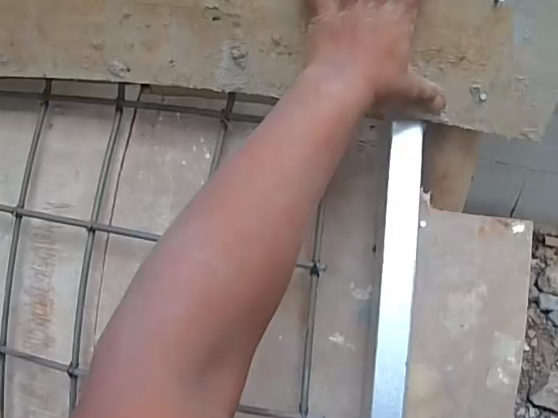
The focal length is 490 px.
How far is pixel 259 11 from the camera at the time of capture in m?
0.422

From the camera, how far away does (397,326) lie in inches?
16.94

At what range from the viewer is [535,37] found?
0.385 meters

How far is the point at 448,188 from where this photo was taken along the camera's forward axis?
53.7 centimetres

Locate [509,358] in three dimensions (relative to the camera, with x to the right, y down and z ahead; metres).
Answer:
(0.257, 0.170, 0.485)

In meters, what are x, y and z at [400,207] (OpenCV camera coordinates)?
(0.115, -0.002, 0.454)

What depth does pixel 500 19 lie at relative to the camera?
38.2cm

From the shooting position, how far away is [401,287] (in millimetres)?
439

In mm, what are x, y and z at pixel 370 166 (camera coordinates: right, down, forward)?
(101, -48, 532)

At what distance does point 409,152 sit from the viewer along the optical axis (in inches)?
18.35

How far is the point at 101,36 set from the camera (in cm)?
45.7

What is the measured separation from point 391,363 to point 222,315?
24.8cm

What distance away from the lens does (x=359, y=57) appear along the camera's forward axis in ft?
1.166
